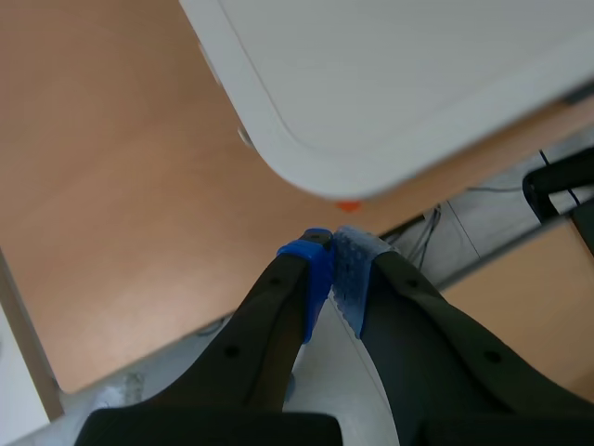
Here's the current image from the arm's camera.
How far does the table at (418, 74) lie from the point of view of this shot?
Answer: 19.1 centimeters.
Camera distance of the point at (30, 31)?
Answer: 50.2 centimeters.
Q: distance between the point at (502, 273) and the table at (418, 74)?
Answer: 26.2 centimeters.
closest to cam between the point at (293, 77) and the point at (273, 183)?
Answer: The point at (293, 77).
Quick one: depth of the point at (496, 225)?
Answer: 94.1 centimeters.
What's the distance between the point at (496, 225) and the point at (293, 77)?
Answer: 90.0 centimeters.
